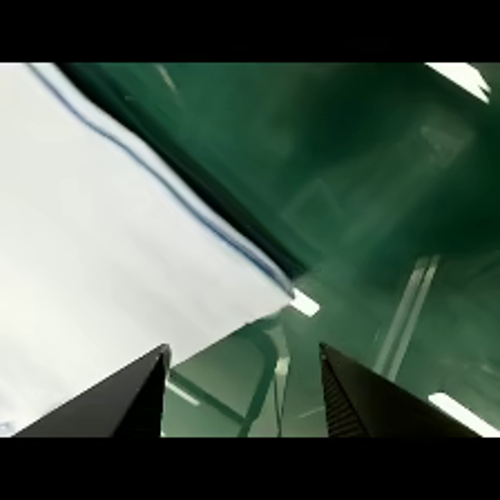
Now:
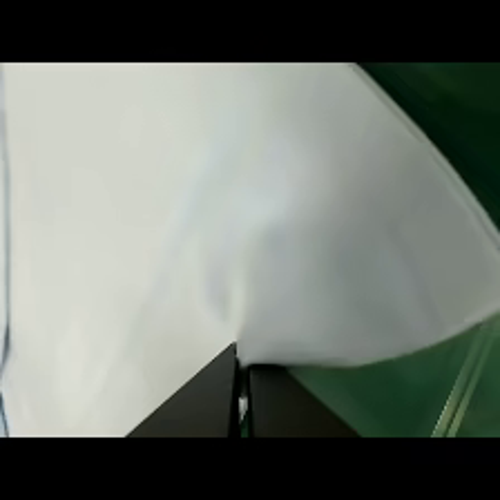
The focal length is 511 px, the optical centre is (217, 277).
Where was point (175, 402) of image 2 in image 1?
on the gripper
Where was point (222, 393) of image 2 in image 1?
on the gripper
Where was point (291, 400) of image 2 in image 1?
on the gripper
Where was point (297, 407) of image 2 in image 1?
on the gripper
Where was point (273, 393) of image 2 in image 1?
on the gripper
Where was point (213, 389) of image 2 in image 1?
on the gripper
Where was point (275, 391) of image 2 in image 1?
on the gripper
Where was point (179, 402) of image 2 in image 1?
on the gripper
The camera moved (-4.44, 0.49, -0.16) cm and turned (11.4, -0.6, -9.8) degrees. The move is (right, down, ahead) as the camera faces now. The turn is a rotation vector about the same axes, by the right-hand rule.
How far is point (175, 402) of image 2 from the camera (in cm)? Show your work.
In image 1: it moves with the camera, so can't triangulate
Estimated depth ≈ 14.4 cm
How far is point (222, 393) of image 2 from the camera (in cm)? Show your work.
In image 1: it moves with the camera, so can't triangulate
Estimated depth ≈ 15.1 cm
